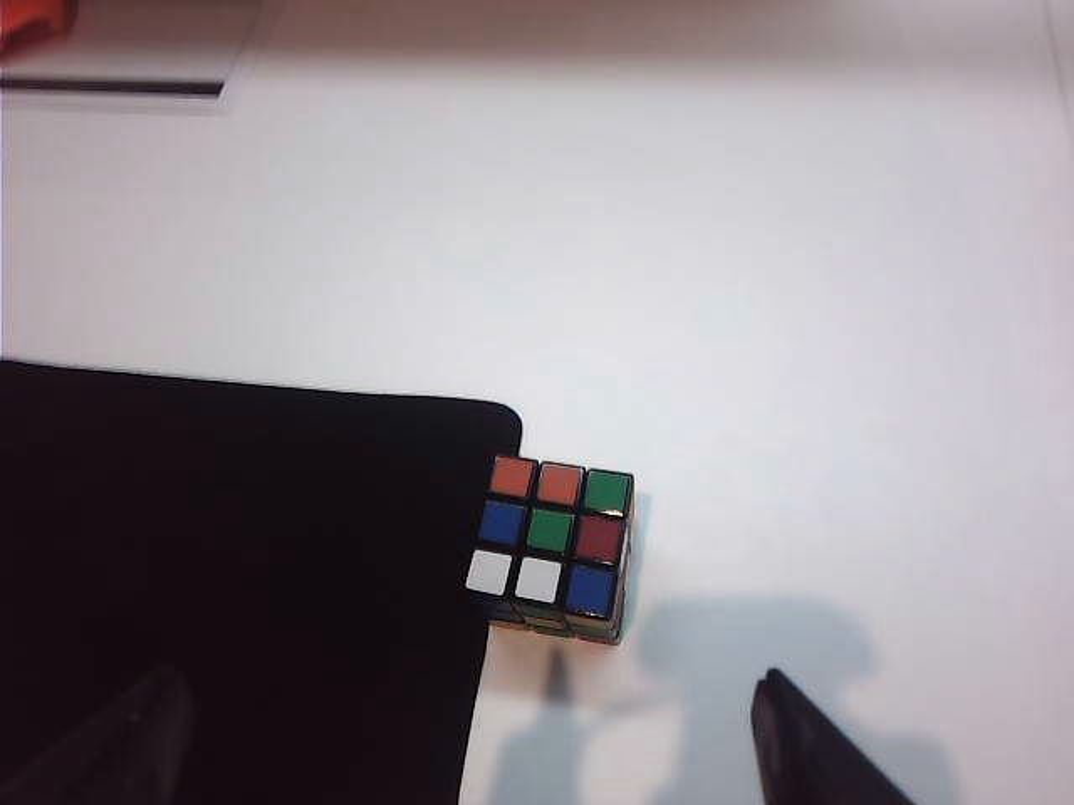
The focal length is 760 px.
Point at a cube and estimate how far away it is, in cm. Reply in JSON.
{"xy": [549, 560], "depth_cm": 28.4}
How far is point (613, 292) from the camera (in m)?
0.404
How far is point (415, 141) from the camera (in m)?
0.472
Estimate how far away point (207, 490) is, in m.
0.375
